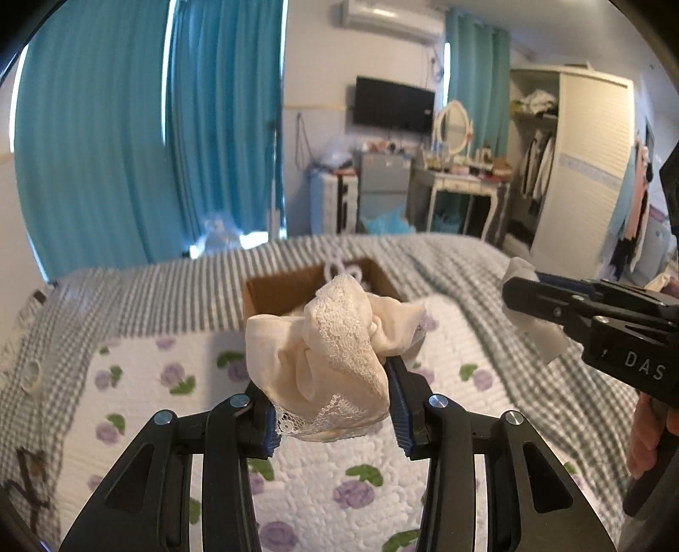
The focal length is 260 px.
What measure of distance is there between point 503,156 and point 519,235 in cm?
88.5

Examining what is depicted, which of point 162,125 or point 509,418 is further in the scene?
point 162,125

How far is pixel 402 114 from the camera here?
1.810 meters

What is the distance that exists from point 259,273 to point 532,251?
2603mm

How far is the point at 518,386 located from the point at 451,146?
234.0 centimetres

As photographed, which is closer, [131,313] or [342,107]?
[131,313]

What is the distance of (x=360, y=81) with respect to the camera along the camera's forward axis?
5.201ft

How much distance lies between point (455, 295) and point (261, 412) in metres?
0.542

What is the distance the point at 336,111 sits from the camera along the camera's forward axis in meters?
1.771

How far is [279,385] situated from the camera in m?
0.081

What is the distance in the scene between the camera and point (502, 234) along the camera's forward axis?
7.472 ft

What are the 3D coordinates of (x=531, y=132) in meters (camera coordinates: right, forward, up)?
(2.155, 1.913, 1.690)

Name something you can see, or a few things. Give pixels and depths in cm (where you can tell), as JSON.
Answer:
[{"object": "box", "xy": [280, 293], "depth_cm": 42.6}, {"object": "white cloth", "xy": [535, 327], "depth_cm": 12.1}, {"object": "wardrobe", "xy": [586, 170]}]

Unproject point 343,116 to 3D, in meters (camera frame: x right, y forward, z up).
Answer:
(0.056, 1.805, 1.367)

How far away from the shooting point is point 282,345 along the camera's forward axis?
3.44 inches

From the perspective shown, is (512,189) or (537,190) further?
(512,189)

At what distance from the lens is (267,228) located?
2112mm

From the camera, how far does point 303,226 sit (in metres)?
2.275
